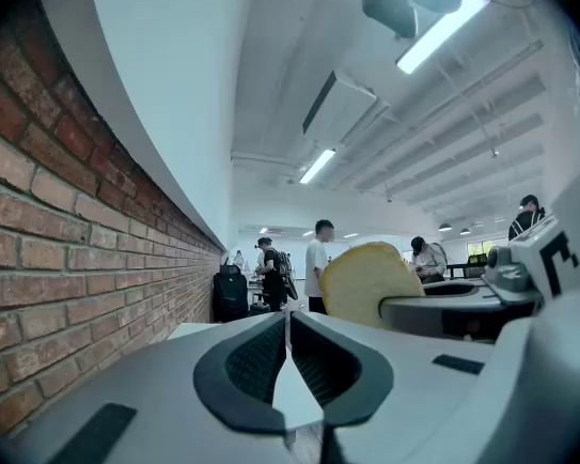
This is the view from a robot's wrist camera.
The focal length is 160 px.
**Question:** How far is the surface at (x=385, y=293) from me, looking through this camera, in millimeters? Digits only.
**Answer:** 139

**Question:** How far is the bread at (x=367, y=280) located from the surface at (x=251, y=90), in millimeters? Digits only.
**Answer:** 2356

